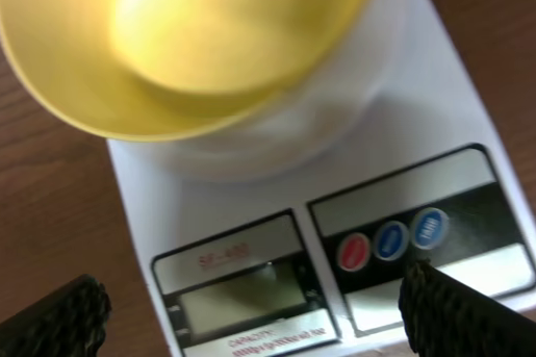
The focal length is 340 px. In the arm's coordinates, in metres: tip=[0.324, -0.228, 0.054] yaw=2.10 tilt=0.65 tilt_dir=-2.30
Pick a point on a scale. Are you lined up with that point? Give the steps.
Scale: pixel (457, 118)
Spot straight below the gripper: (273, 271)
Gap right in the picture ≈ 0.070 m
Gap up in the picture ≈ 0.059 m
Picture right, in the arm's axes = (cos(yaw), sin(yaw)) = (cos(2.10), sin(2.10)) = (-0.505, 0.863)
Picture up, in the arm's axes = (-sin(yaw), cos(yaw)) = (-0.863, -0.505)
Move = gap right * picture right + gap up * picture up = 0.070 * (-0.505, 0.863) + 0.059 * (-0.863, -0.505) = (-0.086, 0.031) m
New position = tip + move = (0.324, -0.228) + (-0.086, 0.031) = (0.238, -0.197) m
Distance to move = sqrt((-0.086)^2 + 0.031^2) = 0.091 m
Lined up (within 0.02 m)? 0.091 >= 0.02, so no
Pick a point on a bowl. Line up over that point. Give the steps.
Bowl: pixel (176, 45)
Spot straight below the gripper: (273, 271)
Gap right in the picture ≈ -0.035 m
Gap up in the picture ≈ 0.090 m
Picture right, in the arm's axes = (cos(yaw), sin(yaw)) = (cos(2.10), sin(2.10)) = (-0.505, 0.863)
Picture up, in the arm's axes = (-sin(yaw), cos(yaw)) = (-0.863, -0.505)
Move = gap right * picture right + gap up * picture up = -0.035 * (-0.505, 0.863) + 0.090 * (-0.863, -0.505) = (-0.060, -0.076) m
New position = tip + move = (0.324, -0.228) + (-0.060, -0.076) = (0.264, -0.304) m
Distance to move = sqrt((-0.060)^2 + (-0.076)^2) = 0.097 m
Lined up before moving (within 0.02 m)? 0.097 >= 0.02, so no
